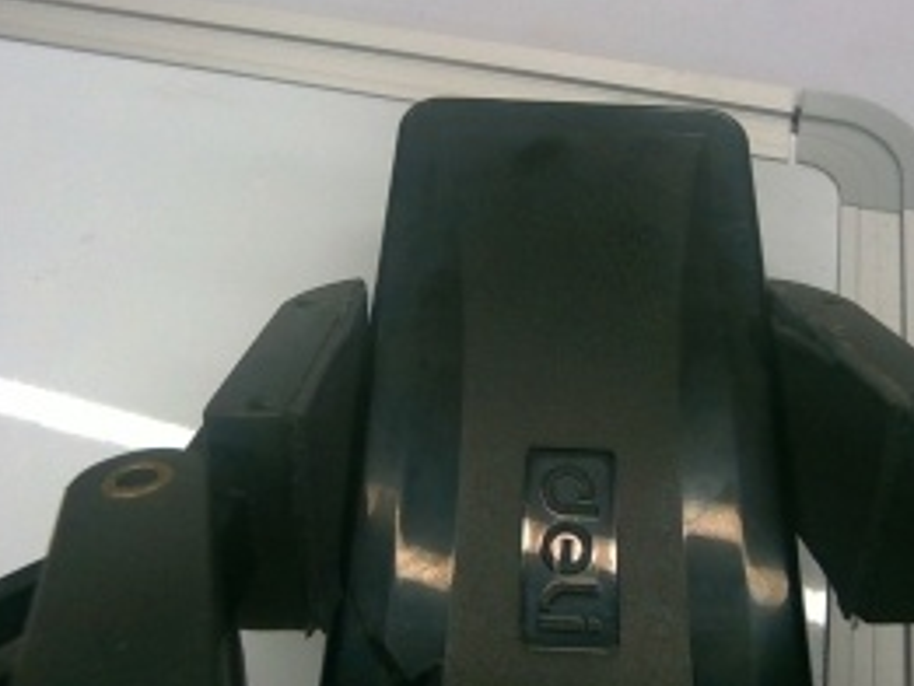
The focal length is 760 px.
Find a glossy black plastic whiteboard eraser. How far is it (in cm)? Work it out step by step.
Pixel: (572, 453)
Opposite edges: (369, 430), (775, 430)
Span in the image = 775 - 369 = 406 px
Actual span: about 4.5 cm
Distance from the camera = focal length * actual span / span in the image = 760 * 4.5 / 406 = 8.4 cm
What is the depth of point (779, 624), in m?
0.074
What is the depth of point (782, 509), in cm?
8.1
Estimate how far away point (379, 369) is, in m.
0.088
